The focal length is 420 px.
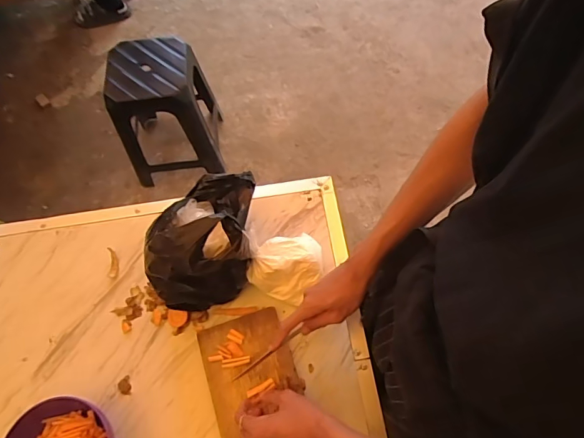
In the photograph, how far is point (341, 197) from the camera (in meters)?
1.589

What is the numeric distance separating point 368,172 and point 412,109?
1.178 ft

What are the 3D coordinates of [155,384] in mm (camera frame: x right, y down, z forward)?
(-215, 261, 656)

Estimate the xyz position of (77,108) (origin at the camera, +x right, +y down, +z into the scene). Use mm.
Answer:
(-943, -487, 1826)

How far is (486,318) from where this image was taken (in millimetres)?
310

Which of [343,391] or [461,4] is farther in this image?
[461,4]

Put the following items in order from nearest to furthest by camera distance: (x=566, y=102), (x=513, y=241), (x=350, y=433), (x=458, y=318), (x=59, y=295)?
(x=566, y=102)
(x=513, y=241)
(x=458, y=318)
(x=350, y=433)
(x=59, y=295)

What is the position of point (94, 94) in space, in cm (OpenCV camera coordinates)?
(-87.6, -55.5, 184.1)

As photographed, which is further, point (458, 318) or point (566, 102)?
point (458, 318)

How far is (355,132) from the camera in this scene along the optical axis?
1.700 metres

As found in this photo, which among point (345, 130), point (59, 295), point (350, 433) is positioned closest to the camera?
point (350, 433)

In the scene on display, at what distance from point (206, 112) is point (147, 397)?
1299 millimetres

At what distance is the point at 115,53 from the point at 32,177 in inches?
26.48

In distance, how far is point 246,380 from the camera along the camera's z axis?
0.635 meters

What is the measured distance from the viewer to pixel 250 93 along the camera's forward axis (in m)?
1.815

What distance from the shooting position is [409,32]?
1.887 m

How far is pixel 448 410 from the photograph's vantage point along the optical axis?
0.374 m

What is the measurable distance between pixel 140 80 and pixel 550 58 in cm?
128.0

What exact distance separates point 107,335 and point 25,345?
0.447ft

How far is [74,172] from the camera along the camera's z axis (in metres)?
1.671

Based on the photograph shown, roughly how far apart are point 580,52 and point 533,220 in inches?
4.07

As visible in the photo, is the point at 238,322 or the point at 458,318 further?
the point at 238,322

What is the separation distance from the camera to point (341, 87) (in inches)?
70.50
